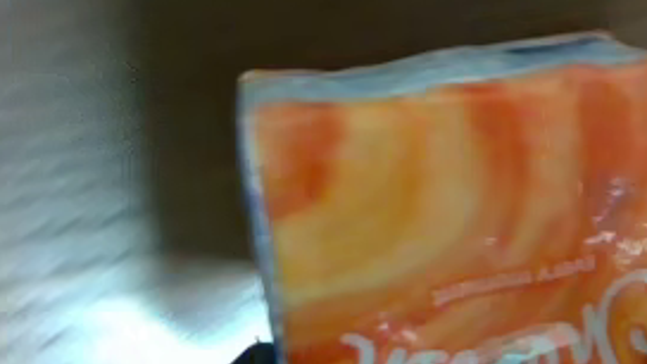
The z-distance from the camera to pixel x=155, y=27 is 10.7 centimetres.
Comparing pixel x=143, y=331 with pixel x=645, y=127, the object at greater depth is pixel x=143, y=331.
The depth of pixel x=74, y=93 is 11.0 centimetres.
